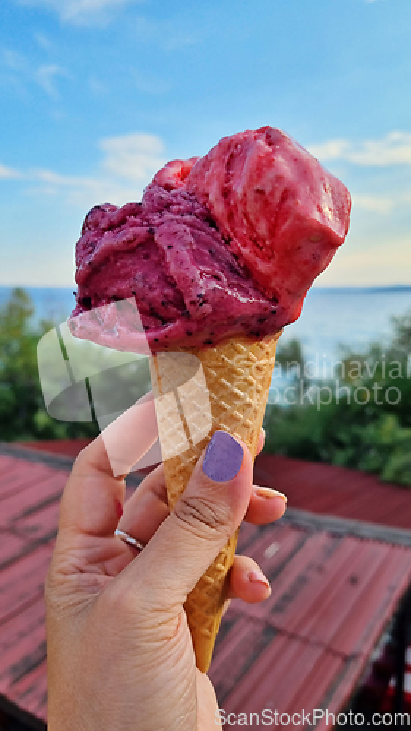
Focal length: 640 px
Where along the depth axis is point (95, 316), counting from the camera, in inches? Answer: Around 8.0 inches
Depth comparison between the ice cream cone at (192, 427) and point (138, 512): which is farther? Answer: Point (138, 512)
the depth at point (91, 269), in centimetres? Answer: Around 19.8 centimetres
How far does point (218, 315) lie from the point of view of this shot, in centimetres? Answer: Around 18.8 centimetres
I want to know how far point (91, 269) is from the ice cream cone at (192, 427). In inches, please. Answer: Around 2.4 inches
